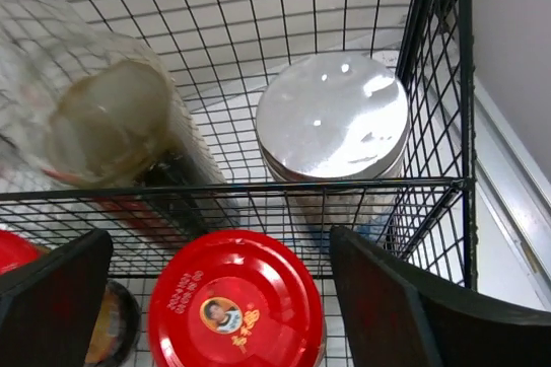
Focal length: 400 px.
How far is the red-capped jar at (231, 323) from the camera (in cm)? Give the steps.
Real size ≈ 6.4 cm
Edges: (148, 323), (323, 323)
Size in the image = 323 - 148 = 175 px
Depth = focal length × real size / size in the image = 400 × 6.4 / 175 = 14.6 cm
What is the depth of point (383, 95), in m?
0.150
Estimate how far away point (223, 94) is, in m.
0.386
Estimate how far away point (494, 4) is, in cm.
35.5
